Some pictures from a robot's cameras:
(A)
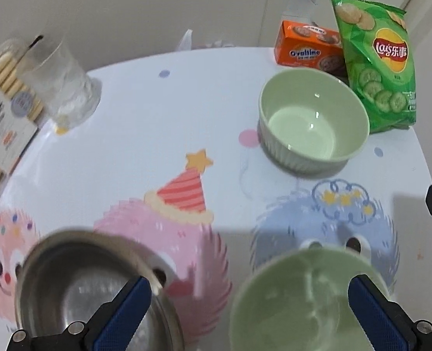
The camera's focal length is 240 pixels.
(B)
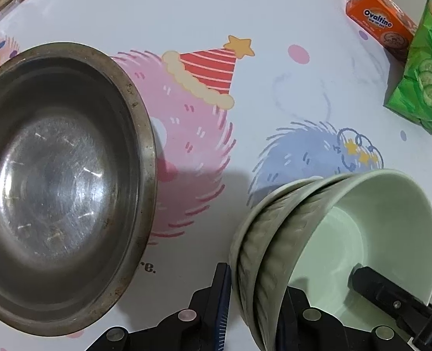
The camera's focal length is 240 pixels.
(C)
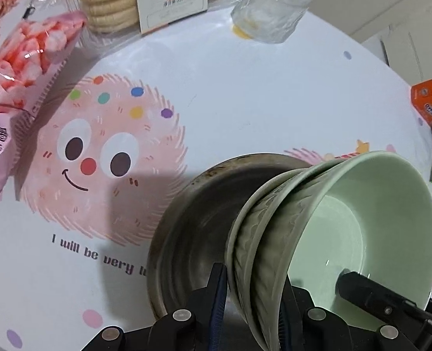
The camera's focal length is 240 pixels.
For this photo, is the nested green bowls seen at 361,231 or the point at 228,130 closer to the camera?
The nested green bowls seen at 361,231.
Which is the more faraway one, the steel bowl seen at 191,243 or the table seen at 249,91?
The table is more distant.
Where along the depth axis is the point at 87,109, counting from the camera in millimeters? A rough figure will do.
That's 204mm.
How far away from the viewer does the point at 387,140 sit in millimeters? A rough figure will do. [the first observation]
Around 270mm.
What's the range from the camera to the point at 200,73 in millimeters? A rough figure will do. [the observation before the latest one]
Roughly 191mm from the viewpoint.
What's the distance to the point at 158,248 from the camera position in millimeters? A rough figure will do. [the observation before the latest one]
Roughly 172mm.
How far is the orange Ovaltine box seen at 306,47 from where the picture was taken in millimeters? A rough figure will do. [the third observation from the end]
Roughly 274mm.
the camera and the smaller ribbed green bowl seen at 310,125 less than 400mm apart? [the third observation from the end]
yep
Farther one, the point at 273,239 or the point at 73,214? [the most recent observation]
The point at 73,214 is more distant.
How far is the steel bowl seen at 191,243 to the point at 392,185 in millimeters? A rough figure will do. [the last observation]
I get 152mm.
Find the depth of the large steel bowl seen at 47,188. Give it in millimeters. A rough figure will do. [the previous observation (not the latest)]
Maybe 155mm.
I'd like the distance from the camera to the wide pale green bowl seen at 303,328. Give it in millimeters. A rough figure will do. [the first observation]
161mm.
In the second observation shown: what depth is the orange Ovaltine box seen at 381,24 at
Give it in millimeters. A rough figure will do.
It's 219mm away.
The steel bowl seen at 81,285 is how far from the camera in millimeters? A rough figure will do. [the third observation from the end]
The depth is 205mm.
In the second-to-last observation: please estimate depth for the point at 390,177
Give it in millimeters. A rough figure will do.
Depth: 92mm.
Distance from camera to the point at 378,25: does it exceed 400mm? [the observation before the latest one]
nope
